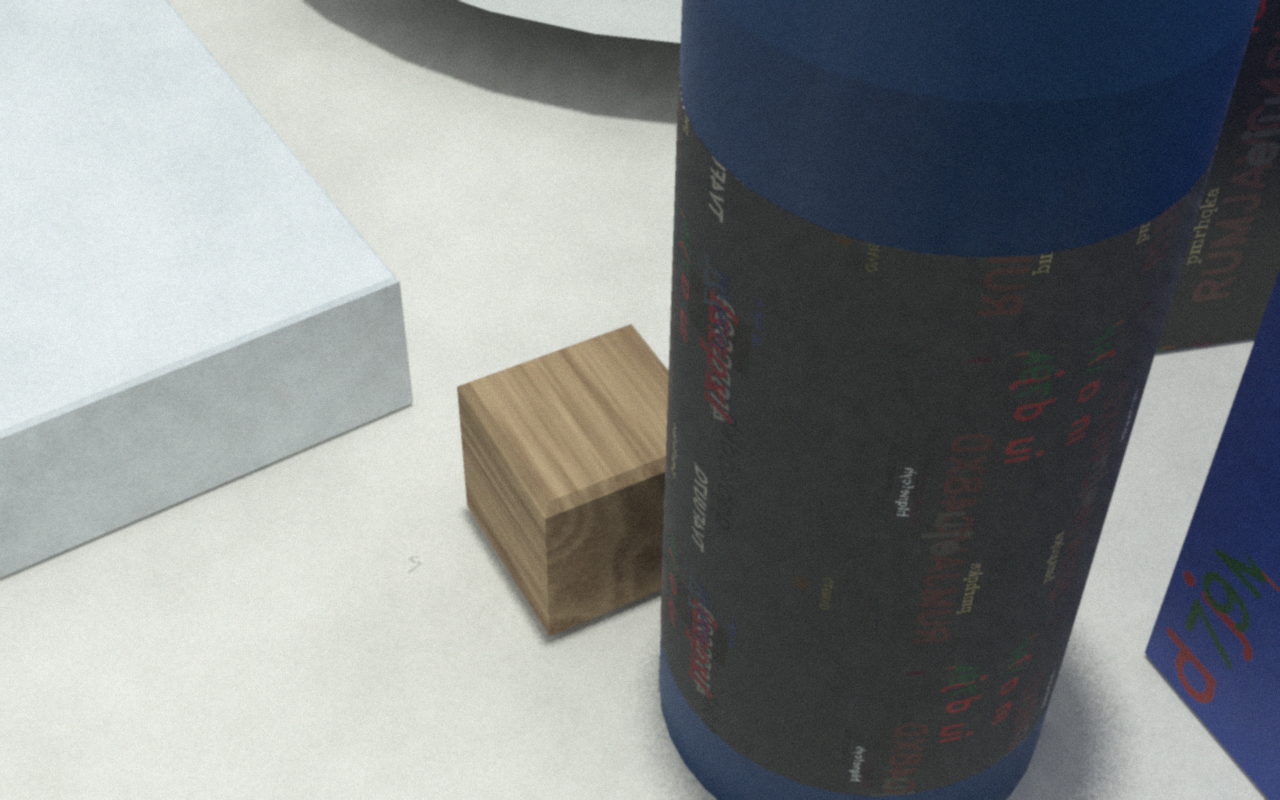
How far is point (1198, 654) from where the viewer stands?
0.839 feet

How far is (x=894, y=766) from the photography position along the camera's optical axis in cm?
22.9

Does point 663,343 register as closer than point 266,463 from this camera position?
No

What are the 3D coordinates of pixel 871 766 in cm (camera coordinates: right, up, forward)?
(3.0, -4.7, 22.9)

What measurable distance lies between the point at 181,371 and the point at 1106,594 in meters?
0.147

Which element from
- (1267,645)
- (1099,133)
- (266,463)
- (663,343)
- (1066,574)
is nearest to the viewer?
(1099,133)

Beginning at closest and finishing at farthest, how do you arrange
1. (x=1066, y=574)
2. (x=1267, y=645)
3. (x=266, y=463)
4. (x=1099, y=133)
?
(x=1099, y=133) → (x=1066, y=574) → (x=1267, y=645) → (x=266, y=463)

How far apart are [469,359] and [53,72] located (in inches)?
3.67

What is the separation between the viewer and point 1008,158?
160mm

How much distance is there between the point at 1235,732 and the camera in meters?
0.253

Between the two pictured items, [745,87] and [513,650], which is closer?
[745,87]

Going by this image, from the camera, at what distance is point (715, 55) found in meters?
0.171

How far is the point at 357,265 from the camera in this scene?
0.286 m

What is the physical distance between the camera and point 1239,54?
0.168 metres

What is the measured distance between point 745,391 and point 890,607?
0.108 ft

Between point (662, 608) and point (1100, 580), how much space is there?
76 millimetres

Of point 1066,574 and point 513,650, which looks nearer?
point 1066,574

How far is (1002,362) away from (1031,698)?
0.070 metres

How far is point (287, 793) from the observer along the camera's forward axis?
0.251 m

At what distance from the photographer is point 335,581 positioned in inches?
10.93

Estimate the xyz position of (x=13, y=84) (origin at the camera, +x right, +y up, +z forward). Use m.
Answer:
(-0.113, 0.057, 0.320)

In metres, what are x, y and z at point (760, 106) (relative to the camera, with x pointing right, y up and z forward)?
(0.011, 0.028, 0.168)

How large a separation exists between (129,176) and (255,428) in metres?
0.051
